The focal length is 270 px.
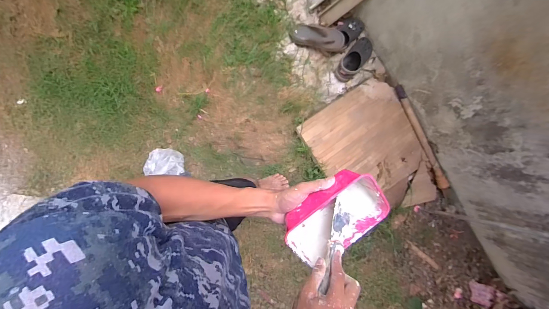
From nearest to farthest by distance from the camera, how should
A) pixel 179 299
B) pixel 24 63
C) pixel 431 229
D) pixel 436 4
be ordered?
pixel 179 299 < pixel 436 4 < pixel 24 63 < pixel 431 229

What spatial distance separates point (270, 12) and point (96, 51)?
0.845m

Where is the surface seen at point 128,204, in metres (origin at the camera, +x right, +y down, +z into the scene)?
(-0.132, 0.045, 0.242)

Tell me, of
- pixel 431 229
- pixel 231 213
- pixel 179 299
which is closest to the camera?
pixel 179 299

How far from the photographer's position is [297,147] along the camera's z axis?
1.352 meters

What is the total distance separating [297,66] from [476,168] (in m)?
0.968

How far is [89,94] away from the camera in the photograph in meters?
1.236

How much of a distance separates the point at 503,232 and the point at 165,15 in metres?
1.903

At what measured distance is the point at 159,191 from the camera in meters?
0.384

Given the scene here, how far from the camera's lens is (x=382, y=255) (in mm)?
1395

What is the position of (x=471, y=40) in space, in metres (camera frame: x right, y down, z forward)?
(0.704, -0.407, 0.961)

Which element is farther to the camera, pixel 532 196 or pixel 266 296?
pixel 266 296

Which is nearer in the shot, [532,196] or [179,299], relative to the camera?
[179,299]

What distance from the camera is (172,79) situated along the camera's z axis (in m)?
1.296

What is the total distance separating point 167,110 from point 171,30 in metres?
0.394

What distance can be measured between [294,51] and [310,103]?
28.0cm

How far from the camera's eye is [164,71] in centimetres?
130.1

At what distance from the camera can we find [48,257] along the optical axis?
139 mm

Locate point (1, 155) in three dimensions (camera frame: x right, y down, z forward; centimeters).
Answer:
(-124.6, 0.3, 122.6)

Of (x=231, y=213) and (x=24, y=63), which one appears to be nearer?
(x=231, y=213)

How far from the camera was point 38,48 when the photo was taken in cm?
124.4

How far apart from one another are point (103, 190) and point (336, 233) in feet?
1.166

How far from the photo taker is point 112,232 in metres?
0.174
